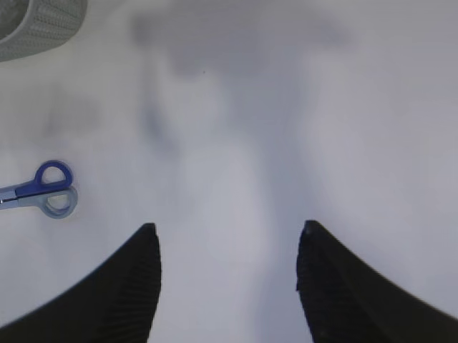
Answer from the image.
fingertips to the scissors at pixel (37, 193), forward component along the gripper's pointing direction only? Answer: 7.4 inches
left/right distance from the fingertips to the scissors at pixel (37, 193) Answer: left 6.7 inches
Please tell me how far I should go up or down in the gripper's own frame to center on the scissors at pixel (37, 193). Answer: down 3.6 inches
